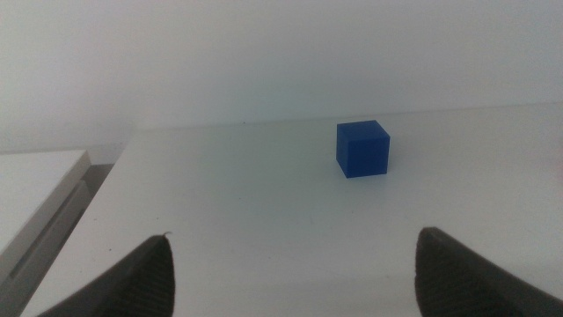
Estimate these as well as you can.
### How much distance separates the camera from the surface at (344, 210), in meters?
0.420

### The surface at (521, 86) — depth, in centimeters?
62.6

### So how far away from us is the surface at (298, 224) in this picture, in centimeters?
40.3

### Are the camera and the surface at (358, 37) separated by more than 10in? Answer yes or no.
Yes

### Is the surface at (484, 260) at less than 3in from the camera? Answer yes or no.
No

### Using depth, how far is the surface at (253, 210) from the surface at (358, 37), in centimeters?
30.8

